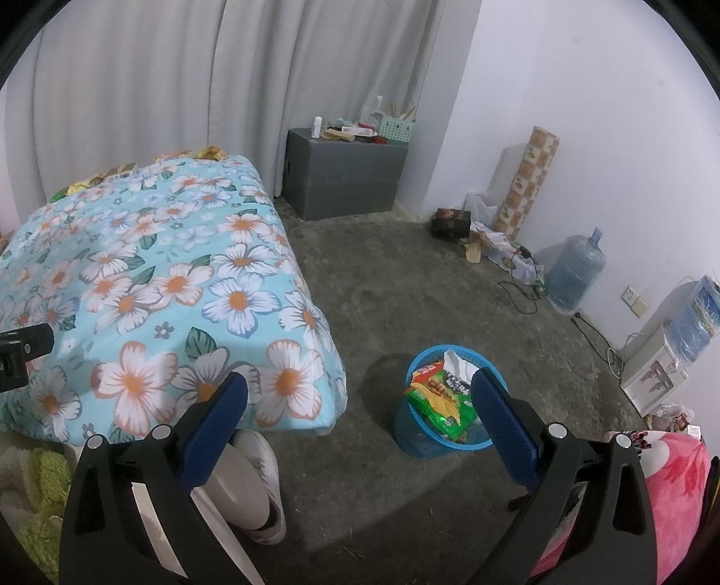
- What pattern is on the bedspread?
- Large flowers with leaves
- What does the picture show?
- A gripper's two dark fingers are in view in a bedroom with a flowered bed, a blue bin holding wrappers, a grey cabinet by the curtains and water bottles along the white wall.
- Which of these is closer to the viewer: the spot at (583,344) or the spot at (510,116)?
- The spot at (583,344)
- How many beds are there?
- One bed
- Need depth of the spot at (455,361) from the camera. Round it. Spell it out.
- Fifty-six centimetres
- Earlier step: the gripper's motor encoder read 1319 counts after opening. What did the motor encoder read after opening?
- The motor encoder read 1319 counts.
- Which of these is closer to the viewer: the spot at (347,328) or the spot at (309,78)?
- The spot at (347,328)
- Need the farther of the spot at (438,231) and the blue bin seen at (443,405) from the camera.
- The spot at (438,231)
